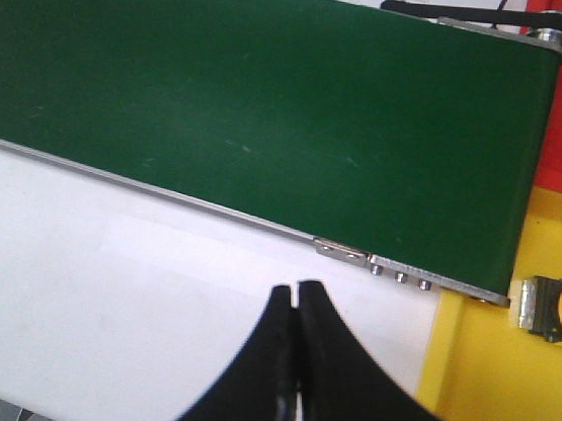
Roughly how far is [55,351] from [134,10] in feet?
0.80

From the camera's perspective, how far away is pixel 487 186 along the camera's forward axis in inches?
10.96

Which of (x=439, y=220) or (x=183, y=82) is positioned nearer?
(x=439, y=220)

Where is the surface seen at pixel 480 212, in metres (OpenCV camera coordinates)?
(0.113, 0.001, 0.277)

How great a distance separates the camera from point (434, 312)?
338 millimetres

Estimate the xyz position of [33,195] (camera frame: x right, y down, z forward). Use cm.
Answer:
(-18.8, -1.2, 38.9)

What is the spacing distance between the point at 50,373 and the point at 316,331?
0.34 m

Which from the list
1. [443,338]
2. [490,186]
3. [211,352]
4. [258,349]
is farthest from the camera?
[211,352]

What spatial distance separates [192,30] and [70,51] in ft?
0.27

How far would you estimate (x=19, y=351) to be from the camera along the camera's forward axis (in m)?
0.37

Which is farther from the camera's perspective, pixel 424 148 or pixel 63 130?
pixel 63 130

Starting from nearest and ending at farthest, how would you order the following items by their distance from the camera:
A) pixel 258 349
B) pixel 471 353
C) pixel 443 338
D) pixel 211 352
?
pixel 258 349, pixel 443 338, pixel 471 353, pixel 211 352

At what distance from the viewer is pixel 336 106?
29.8 centimetres

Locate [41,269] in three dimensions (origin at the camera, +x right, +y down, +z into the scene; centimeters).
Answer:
(-17.7, 4.3, 37.8)

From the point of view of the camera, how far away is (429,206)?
281mm

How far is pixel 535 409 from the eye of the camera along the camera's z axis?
1.036 feet

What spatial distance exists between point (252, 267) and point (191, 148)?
103mm

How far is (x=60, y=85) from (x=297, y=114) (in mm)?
155

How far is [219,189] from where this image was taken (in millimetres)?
299

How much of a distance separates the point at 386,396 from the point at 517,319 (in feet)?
0.97

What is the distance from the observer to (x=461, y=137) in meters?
0.28

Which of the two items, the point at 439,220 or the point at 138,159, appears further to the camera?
the point at 138,159

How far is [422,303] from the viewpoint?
13.41 inches
